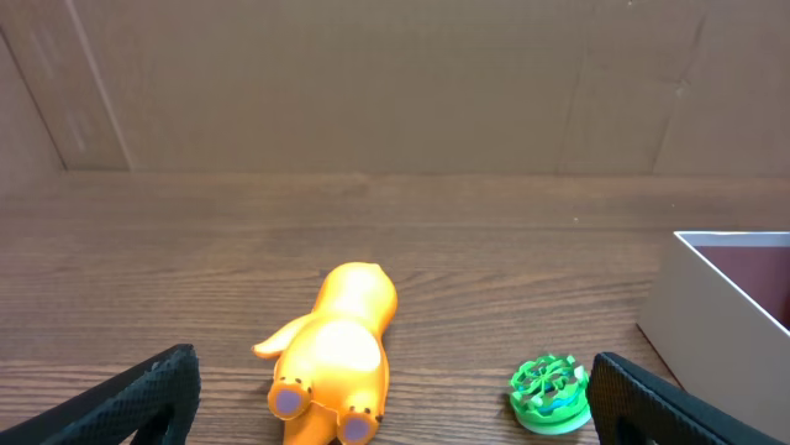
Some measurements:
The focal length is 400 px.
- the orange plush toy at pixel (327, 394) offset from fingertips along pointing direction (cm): 7.8
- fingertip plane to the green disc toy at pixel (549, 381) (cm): 10.9
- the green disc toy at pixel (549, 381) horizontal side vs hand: right
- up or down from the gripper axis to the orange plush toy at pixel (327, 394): down
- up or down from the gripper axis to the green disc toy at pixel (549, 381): down
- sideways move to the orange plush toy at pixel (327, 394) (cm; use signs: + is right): -3.6
